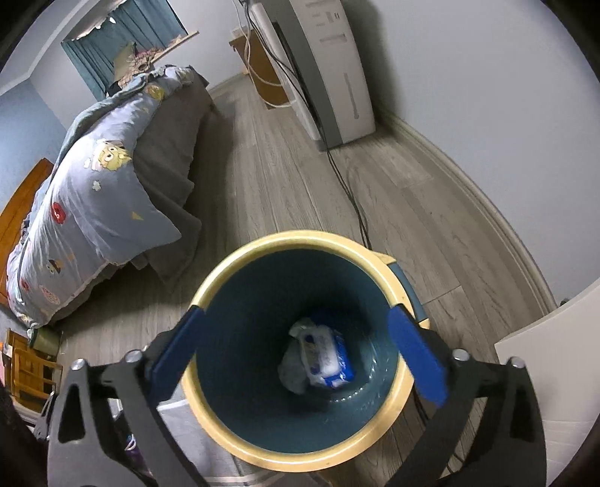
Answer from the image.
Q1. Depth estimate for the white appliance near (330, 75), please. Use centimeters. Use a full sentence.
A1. In camera coordinates, the white appliance near (330, 75) has a depth of 55.1cm.

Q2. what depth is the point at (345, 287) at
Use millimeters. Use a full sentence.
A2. From where the picture was taken, the point at (345, 287) is about 314mm away.

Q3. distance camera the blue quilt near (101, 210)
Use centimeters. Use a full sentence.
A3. In this image, the depth of the blue quilt near (101, 210) is roughly 41.9cm.

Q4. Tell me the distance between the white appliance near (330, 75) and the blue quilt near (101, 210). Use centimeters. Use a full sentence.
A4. The blue quilt near (101, 210) lies at a distance from the white appliance near (330, 75) of about 73.8cm.

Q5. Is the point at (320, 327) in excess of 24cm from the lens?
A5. yes

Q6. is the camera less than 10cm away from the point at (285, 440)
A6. no

